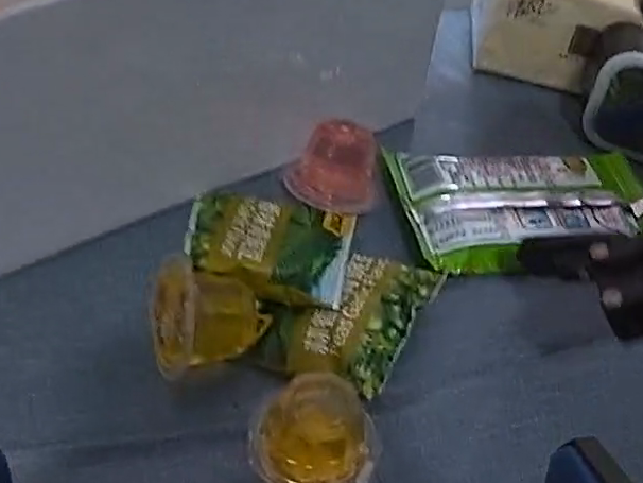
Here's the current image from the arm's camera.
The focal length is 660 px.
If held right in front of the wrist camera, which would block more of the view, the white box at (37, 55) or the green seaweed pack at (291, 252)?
the white box
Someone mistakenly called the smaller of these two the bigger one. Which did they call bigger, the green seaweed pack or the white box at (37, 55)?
the green seaweed pack
